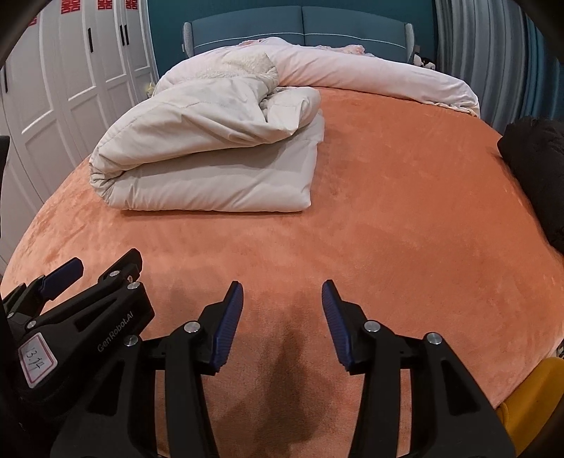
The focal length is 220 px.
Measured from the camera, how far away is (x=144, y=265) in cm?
17.8

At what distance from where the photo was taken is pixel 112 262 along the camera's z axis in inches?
7.09

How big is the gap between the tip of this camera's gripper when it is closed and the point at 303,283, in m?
0.036

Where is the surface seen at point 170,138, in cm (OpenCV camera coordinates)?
(-9.8, -8.1, 16.3)

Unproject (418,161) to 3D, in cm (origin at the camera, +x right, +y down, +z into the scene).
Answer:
(22.5, -11.0, 29.0)

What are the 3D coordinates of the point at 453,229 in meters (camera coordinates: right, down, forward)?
(0.193, 0.000, 0.186)

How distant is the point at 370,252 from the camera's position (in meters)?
0.177

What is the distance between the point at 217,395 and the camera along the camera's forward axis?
0.105m

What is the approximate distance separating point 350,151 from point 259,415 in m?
0.339

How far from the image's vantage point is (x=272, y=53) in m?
0.692

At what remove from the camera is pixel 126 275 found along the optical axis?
0.330ft

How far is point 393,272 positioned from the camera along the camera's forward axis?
0.160m

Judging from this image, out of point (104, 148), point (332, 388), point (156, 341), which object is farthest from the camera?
point (104, 148)

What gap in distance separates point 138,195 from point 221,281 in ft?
0.462

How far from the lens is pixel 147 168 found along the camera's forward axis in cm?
19.4

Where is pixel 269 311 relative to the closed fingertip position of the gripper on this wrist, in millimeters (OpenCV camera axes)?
(-9, 22, 17)

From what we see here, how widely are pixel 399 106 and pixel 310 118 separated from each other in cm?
59.7

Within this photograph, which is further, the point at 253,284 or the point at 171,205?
the point at 171,205

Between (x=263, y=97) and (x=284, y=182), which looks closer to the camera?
(x=284, y=182)

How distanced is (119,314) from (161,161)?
173mm

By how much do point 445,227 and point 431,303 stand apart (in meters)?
0.102

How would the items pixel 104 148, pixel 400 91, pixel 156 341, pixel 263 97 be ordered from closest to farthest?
pixel 156 341 → pixel 104 148 → pixel 263 97 → pixel 400 91

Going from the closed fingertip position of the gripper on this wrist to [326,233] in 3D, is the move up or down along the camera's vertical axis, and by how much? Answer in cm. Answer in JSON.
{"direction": "up", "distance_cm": 3.3}

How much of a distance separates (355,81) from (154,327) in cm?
96.4

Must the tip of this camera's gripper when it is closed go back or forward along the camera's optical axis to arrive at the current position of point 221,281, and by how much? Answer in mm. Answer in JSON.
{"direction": "forward", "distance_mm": 36}

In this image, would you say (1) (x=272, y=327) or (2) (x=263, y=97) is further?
(2) (x=263, y=97)

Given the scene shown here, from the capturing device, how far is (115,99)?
1045 mm
